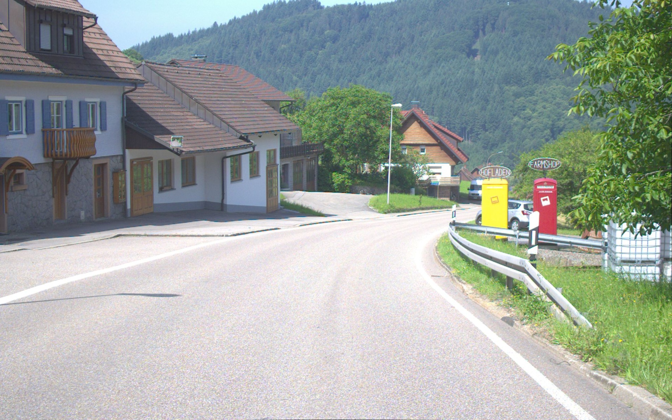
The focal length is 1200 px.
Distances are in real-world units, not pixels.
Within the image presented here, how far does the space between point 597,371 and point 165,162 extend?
47.8m

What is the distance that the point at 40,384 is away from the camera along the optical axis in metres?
9.21

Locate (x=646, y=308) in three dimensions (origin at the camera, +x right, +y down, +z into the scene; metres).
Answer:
(3.26, 1.06, 12.46)

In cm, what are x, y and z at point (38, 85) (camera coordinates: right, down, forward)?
(-1070, -431, 4351)

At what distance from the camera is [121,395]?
875cm

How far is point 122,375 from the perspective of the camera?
9.80 metres

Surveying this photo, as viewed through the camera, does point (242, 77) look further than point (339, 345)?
Yes

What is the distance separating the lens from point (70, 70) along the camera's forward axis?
44.4 m

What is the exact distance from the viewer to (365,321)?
1425 centimetres

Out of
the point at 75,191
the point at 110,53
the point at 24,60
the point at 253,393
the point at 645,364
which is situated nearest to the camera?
the point at 253,393

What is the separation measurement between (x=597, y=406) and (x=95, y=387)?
375 centimetres

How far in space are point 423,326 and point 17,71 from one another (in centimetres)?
2943

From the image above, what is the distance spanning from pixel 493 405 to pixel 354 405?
104 centimetres

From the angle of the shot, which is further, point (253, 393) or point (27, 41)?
point (27, 41)

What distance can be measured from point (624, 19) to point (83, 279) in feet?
32.0

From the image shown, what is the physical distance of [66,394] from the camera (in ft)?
28.6

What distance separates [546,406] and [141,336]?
4.99 metres

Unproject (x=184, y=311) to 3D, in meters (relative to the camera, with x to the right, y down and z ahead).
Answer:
(-1.87, 1.32, 15.05)

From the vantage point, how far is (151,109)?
56064 millimetres

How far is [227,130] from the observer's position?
2426 inches

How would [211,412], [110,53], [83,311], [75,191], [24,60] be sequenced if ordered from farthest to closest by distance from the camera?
1. [110,53]
2. [75,191]
3. [24,60]
4. [83,311]
5. [211,412]

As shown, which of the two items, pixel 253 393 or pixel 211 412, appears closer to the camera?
pixel 211 412

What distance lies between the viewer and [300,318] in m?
14.4
